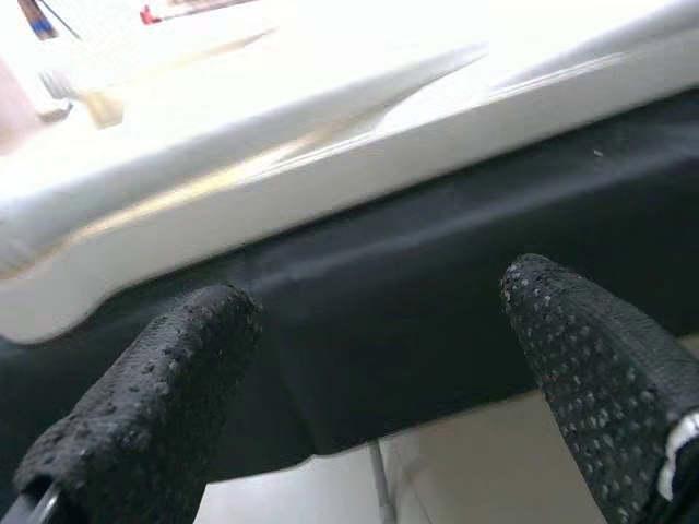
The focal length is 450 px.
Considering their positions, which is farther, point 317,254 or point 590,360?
point 317,254

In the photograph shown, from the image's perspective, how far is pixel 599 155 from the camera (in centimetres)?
24.4

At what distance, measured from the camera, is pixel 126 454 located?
5.5 cm

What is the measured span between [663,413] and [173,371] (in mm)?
67

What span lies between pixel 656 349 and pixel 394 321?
16.8cm

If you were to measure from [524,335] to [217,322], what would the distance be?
62mm

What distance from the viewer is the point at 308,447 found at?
27.1cm

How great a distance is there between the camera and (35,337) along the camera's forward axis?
221mm

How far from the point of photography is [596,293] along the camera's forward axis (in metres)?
0.08

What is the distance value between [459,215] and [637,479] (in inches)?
7.03

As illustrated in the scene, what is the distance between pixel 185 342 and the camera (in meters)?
0.07

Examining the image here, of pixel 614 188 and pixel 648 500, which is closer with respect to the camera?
pixel 648 500

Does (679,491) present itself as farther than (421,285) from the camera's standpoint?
No

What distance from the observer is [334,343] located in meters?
0.23

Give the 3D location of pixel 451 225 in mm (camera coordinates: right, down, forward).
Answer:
(50, -20, 229)

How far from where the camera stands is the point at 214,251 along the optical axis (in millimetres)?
234

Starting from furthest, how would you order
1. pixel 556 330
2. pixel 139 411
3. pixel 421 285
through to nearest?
pixel 421 285 > pixel 556 330 > pixel 139 411

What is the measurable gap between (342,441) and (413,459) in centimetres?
64.0

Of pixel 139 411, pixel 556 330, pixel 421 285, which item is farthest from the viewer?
pixel 421 285

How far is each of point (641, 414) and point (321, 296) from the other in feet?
0.56

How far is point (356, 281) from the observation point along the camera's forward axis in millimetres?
223

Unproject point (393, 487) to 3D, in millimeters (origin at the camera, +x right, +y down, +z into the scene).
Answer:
(70, 405, 808)

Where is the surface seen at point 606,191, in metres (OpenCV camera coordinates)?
(0.127, -0.037, 0.224)
